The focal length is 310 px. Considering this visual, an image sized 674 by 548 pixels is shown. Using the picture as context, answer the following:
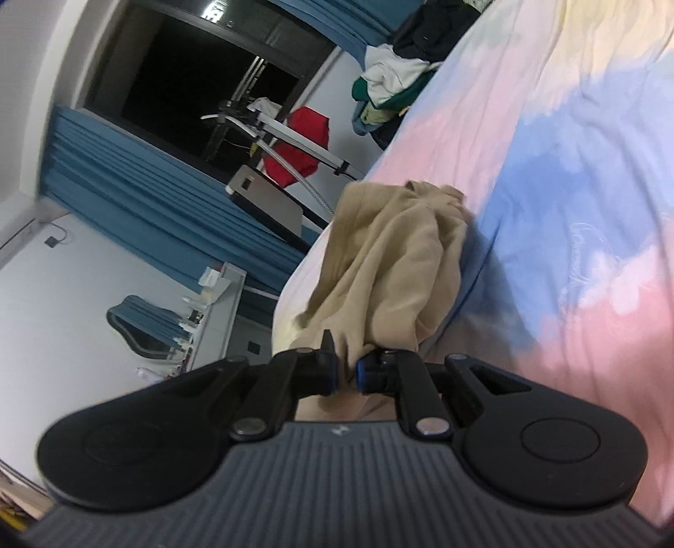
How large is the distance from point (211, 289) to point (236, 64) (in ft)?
4.903

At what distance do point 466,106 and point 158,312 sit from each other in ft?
6.578

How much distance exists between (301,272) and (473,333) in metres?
0.525

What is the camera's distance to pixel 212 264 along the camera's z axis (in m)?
2.118

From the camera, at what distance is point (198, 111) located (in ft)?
5.882

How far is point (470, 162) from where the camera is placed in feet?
1.301

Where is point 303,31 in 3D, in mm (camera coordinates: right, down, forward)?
(-230, -1364, 1474)

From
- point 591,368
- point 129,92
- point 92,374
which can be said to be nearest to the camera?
point 591,368

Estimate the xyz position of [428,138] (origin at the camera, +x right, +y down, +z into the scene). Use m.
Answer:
(0.155, -0.225, 0.521)

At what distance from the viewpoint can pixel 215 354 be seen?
4.823 ft

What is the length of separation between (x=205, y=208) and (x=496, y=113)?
6.190 ft

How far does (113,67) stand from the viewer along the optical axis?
1.360 m

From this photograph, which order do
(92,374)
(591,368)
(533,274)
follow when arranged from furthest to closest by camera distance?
(92,374) → (533,274) → (591,368)

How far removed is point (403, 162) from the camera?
1.847ft

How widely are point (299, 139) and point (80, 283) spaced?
5.269ft

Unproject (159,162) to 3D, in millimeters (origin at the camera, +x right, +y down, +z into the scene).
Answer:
(-1150, -630, 1653)

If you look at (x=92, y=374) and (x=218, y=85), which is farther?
(x=218, y=85)

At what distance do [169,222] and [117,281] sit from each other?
54.5 cm

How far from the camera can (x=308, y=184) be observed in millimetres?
1300

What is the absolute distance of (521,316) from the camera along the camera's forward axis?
0.240 metres

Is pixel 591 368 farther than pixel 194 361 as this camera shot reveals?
No

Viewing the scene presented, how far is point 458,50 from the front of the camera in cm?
54.1

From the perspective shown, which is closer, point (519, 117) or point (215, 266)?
point (519, 117)
